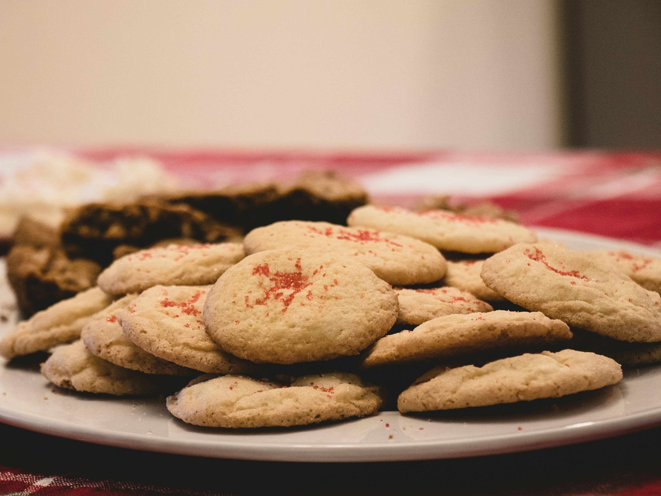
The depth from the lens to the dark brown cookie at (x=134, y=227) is 0.379 meters.
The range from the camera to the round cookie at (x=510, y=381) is 0.247 meters.
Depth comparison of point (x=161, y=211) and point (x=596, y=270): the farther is point (x=161, y=211).
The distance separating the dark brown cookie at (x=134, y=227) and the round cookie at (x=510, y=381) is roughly 0.187 meters.
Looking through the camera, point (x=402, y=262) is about 0.302 meters away.
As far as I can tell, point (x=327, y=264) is 0.286 meters from the camera.
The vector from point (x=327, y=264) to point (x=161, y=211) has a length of 0.117 meters.
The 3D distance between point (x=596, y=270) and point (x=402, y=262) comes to 0.060 meters.
